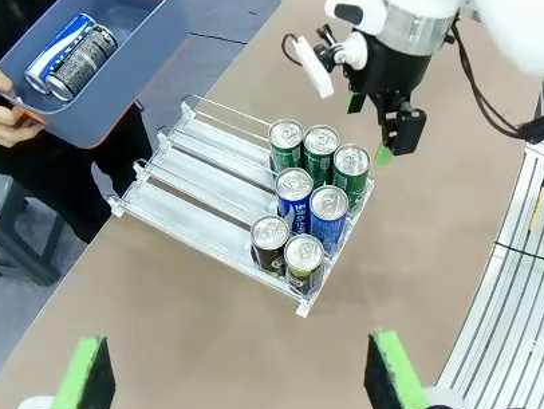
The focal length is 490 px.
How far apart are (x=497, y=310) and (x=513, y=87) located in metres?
0.441

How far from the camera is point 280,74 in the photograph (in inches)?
36.51

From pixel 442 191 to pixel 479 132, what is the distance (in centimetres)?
15.3

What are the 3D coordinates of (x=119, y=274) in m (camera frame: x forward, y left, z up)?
(0.758, 0.248, -0.115)

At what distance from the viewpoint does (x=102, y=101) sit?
1.985 feet

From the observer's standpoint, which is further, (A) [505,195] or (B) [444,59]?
(B) [444,59]

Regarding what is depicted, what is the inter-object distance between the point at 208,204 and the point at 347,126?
0.943ft

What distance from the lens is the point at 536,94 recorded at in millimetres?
871

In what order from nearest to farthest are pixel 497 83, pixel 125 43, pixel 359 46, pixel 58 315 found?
pixel 359 46 → pixel 125 43 → pixel 58 315 → pixel 497 83

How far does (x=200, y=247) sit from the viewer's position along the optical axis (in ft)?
2.501

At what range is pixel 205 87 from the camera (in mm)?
2121

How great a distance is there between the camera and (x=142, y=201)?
2.661ft

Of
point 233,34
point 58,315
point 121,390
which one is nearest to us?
point 121,390

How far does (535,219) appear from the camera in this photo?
2.940 ft

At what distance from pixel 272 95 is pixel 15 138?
48.4 cm

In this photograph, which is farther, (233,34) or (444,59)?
(233,34)

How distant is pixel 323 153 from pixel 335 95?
0.266 meters

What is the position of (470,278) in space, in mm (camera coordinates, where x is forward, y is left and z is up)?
(717, -317, -117)

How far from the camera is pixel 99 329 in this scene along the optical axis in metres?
0.717

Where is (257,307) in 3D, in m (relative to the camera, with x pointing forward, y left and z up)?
(0.721, 0.020, -0.157)

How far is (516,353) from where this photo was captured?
2.552ft

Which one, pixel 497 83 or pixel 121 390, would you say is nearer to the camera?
pixel 121 390

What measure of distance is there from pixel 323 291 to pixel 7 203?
46.50 inches
